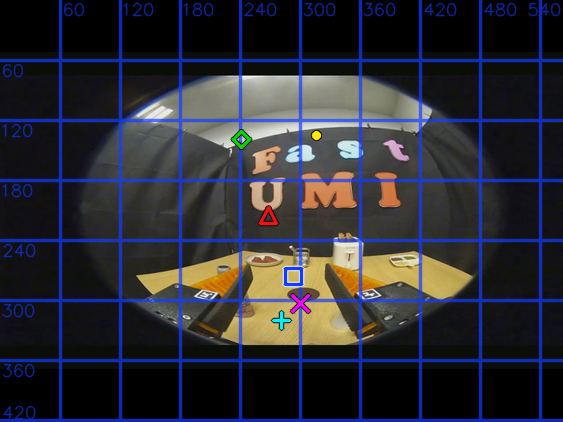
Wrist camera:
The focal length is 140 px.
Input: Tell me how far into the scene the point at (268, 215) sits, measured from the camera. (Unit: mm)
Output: 1188
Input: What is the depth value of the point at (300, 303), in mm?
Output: 359
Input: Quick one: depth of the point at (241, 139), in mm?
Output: 1398
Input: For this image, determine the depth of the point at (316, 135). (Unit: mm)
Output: 1006
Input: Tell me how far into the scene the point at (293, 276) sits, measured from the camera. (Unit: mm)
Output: 575
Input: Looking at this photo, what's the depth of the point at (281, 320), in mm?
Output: 278
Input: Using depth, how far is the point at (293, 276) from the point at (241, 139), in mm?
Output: 1642
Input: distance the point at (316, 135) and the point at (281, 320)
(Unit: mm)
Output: 1327
